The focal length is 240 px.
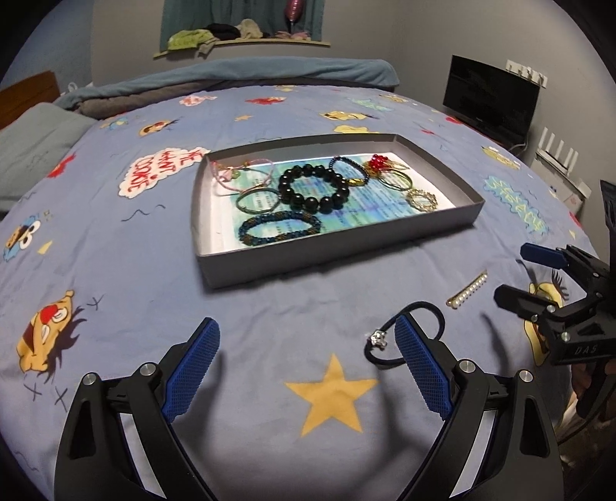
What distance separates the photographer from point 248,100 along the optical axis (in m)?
0.628

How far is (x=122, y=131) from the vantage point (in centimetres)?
46.4

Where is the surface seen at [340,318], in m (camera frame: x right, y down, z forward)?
(0.021, 0.043, 0.154)

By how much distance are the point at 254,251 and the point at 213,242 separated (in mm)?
68

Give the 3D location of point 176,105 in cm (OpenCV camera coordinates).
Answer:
(-45.6, -51.4, 60.8)

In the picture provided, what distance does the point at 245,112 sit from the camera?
0.518 meters

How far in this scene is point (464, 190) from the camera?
0.238 m

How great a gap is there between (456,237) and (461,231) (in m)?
0.017

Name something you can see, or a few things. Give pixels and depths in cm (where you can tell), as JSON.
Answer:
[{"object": "tray", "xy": [307, 261], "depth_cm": 17.7}, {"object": "chunky black bead bracelet", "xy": [312, 187]}, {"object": "hair tie", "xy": [441, 319]}, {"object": "bed", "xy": [116, 269], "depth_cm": 16.8}]

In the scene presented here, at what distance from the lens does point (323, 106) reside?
0.572 m

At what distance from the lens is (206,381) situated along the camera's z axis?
11.7 cm

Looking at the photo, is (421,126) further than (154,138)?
Yes

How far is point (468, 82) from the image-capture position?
39.42 inches

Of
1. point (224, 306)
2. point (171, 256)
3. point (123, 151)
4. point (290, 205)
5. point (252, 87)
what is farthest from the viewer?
point (252, 87)

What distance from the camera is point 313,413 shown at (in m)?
0.111

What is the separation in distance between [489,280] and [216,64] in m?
1.219

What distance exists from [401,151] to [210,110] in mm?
537

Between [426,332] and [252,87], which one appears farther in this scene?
[252,87]
